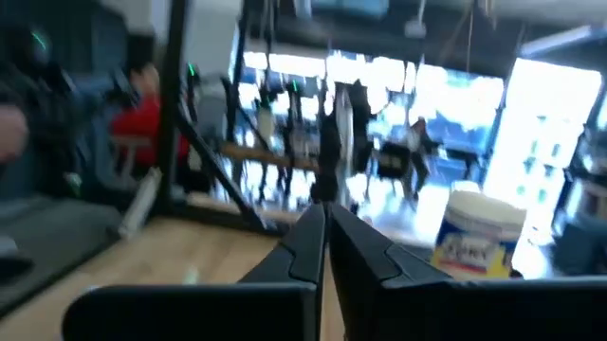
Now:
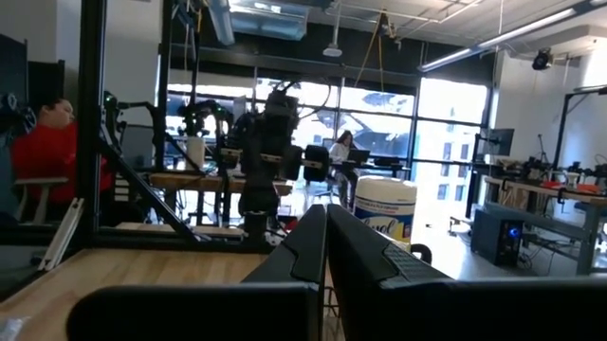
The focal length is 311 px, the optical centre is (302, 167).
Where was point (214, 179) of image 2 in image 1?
[281, 159]
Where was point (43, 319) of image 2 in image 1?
hidden
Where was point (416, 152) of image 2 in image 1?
[496, 146]
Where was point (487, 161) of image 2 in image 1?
[589, 169]
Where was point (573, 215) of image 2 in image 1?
out of view
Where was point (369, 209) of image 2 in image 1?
[463, 225]
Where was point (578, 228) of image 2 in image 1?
out of view
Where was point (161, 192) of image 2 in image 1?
[229, 164]
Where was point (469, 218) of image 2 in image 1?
[553, 230]
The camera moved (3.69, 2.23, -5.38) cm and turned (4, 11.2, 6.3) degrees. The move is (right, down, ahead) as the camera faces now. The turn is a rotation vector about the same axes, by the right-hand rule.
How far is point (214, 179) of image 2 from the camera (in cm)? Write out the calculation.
In image 1: (281, 159)
Lens distortion: small
Without the rotation = (281, 159) rotated by (-4, -11.2, -6.3) degrees = (219, 187)
Disparity in y = 187 - 179 = 8 px, too small to triangulate
Depth by eye: about 167.9 cm
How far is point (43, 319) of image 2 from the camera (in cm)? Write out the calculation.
In image 1: hidden, so can't triangulate
Depth by eye: about 41.1 cm
